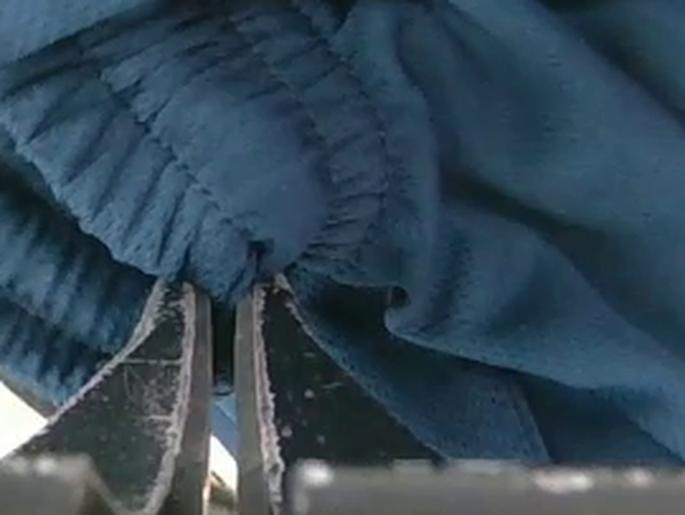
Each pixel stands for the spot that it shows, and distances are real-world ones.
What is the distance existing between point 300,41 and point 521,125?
41mm

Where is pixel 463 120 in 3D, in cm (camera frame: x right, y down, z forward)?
(1.8, -2.1, 15.4)

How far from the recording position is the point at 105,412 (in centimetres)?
8.8

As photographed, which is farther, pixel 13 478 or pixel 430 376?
pixel 430 376

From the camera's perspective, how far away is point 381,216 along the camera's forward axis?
14.4 centimetres

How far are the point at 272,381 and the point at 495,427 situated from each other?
0.076 metres

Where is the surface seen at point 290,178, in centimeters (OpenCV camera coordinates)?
(-0.7, -1.0, 13.0)

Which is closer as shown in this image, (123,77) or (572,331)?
(123,77)

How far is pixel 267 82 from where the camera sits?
0.133 m

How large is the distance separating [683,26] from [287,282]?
86mm

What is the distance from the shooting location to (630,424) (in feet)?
0.562

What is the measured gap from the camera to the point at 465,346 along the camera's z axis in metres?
0.156

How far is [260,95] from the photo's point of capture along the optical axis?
131 mm

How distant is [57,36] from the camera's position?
0.113 metres

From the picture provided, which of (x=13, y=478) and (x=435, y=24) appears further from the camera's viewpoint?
(x=435, y=24)

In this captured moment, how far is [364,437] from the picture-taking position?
85 millimetres

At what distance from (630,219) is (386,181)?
4.9 centimetres

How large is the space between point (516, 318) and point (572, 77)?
0.039m

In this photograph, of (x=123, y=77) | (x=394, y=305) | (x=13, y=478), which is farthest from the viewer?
(x=394, y=305)

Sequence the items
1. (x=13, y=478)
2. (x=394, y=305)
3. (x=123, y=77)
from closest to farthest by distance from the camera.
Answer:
(x=13, y=478)
(x=123, y=77)
(x=394, y=305)

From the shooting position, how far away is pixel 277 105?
0.133m

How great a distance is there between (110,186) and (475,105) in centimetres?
5.9

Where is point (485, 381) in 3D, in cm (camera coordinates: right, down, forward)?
(2.2, 1.9, 16.5)
